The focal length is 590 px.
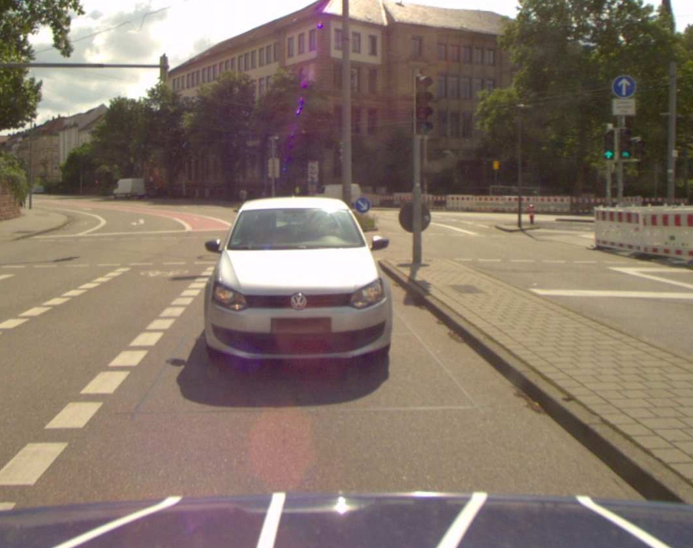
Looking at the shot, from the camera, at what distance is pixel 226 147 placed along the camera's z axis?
6280 cm

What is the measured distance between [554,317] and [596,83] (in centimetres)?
4740

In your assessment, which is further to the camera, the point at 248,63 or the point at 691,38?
the point at 248,63

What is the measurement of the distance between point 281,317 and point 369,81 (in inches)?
2472

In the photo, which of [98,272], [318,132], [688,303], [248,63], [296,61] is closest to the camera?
[688,303]

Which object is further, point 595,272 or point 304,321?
point 595,272

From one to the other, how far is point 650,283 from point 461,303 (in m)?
5.14

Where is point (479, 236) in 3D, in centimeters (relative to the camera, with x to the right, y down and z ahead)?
(438, -139, 2112)

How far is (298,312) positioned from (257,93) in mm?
63921

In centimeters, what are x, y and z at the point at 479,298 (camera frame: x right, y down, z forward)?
(171, 29, 831)

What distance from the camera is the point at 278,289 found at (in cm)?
489

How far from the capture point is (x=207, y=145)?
67979 mm

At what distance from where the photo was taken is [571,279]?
11560mm

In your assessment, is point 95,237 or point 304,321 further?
point 95,237

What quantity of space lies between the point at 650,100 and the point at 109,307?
5144cm

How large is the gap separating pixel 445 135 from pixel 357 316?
66.7 meters

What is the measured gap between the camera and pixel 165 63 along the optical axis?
1759 cm

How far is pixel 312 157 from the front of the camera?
5315 centimetres

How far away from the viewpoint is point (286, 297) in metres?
4.86

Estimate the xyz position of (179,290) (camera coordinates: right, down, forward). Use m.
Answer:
(-2.85, 0.26, 9.79)

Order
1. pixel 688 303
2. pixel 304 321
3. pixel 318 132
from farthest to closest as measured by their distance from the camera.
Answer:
1. pixel 318 132
2. pixel 688 303
3. pixel 304 321

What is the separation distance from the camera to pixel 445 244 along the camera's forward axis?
17.7 metres

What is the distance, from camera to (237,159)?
6481 centimetres
